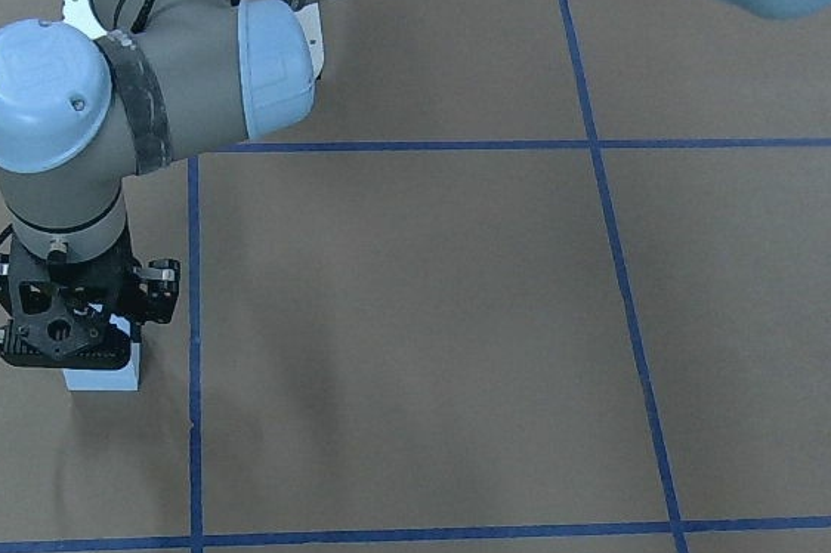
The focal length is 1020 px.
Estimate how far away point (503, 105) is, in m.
1.03
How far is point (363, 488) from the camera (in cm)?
85.8
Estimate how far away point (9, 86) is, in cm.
53.7
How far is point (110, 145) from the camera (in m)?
0.57
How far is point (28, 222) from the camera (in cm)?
62.6
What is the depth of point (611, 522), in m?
0.85
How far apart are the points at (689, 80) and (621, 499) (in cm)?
48.2
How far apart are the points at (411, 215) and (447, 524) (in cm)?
31.0
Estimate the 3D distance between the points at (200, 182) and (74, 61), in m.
0.44
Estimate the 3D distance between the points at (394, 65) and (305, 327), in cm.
32.9
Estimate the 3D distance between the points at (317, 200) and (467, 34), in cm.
27.5
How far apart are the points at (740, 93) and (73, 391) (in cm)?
75.3
